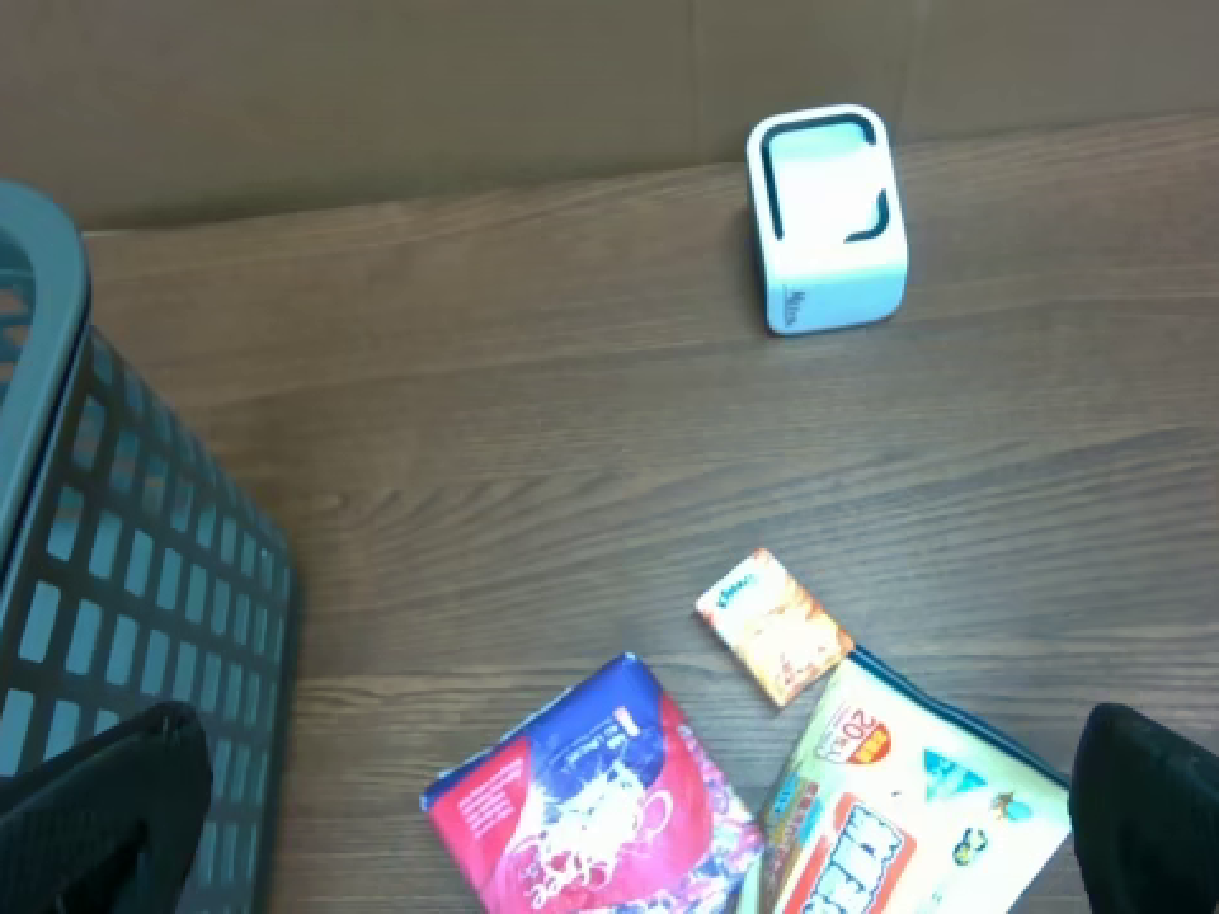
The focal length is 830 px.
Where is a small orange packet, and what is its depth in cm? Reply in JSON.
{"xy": [760, 610], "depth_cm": 46.1}
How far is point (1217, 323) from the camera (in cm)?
52.9
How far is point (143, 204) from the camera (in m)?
0.677
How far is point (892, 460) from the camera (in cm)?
51.7
